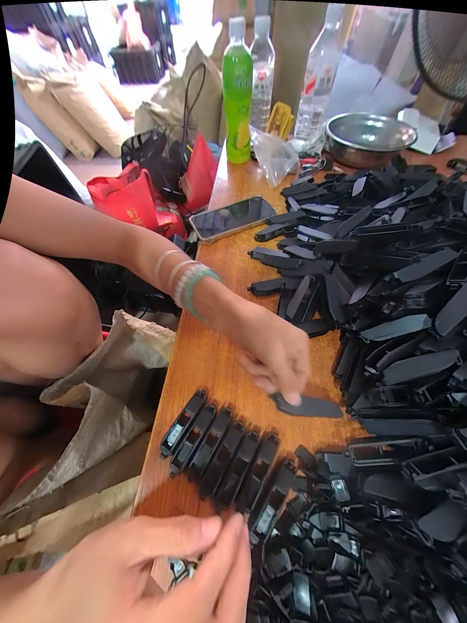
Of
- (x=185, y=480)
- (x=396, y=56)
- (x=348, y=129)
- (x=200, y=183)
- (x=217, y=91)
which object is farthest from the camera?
(x=396, y=56)

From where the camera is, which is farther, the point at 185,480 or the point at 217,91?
the point at 217,91

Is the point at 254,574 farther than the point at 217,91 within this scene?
No

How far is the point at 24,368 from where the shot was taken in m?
0.21

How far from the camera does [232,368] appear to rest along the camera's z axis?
271 mm

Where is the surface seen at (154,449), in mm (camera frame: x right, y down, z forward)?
(-88, 152, 227)

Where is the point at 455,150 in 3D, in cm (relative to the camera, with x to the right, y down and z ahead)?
(59.0, -42.7, 54.4)

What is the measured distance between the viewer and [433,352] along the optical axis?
20.3cm

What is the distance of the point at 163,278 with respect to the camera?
0.26m

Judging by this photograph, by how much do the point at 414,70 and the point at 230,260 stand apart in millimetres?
1657

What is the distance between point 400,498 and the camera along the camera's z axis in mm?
175

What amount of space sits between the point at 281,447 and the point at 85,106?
2.51 meters

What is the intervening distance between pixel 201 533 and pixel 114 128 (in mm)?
2750

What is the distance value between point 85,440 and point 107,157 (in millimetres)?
2369

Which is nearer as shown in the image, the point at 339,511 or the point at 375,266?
the point at 339,511

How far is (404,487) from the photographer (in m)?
0.18

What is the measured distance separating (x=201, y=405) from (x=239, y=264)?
0.774 feet

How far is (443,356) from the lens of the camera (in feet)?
0.65

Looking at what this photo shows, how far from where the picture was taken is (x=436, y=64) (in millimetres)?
1033

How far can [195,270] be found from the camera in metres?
0.24

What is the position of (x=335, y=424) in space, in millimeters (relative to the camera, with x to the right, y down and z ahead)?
(117, 129, 235)

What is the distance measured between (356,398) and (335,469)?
0.07m

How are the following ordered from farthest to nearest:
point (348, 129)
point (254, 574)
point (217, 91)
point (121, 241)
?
1. point (217, 91)
2. point (348, 129)
3. point (121, 241)
4. point (254, 574)
